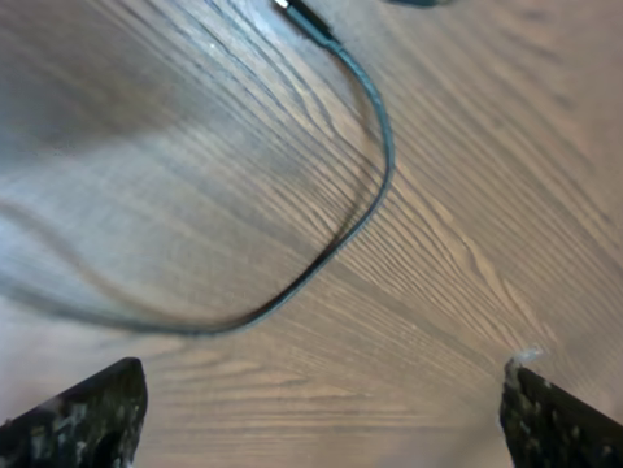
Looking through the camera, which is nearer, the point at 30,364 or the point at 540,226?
the point at 30,364

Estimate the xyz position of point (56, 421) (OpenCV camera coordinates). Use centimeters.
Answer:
(-4.0, 2.9, 6.7)

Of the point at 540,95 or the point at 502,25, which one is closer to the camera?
the point at 502,25

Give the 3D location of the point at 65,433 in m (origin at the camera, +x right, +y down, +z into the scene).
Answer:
(-0.039, 0.032, 0.069)

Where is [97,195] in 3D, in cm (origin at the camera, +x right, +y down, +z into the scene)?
(-9.2, -1.7, 18.6)

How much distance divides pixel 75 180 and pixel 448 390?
41.8 cm

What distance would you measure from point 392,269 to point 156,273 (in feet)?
0.526

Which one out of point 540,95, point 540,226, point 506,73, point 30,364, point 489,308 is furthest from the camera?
point 489,308

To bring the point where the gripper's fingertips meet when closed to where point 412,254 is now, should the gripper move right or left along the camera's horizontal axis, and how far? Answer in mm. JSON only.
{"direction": "right", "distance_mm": 69}

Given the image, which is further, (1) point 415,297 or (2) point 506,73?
(1) point 415,297

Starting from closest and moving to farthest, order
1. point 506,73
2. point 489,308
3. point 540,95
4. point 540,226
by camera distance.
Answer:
point 506,73
point 540,95
point 540,226
point 489,308

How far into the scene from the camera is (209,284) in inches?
9.35

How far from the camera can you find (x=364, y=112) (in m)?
0.221

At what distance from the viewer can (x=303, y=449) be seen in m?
0.381

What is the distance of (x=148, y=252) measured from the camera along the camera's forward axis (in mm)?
211

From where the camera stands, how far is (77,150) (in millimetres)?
173

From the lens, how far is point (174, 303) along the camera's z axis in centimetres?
23.4

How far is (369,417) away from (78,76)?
370 mm

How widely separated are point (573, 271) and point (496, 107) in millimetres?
266

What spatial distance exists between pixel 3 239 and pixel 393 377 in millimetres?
317

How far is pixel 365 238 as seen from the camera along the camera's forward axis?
0.272 m

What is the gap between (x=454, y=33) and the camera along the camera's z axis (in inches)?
8.63

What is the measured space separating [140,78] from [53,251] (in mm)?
86

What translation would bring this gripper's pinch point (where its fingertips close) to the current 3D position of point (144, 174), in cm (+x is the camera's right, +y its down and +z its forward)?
(-7.7, -6.0, 9.5)

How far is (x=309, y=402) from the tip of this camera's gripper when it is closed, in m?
0.271

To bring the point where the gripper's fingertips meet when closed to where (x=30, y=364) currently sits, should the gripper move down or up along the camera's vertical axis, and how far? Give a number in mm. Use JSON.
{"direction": "down", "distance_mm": 32}

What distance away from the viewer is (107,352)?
0.762 ft
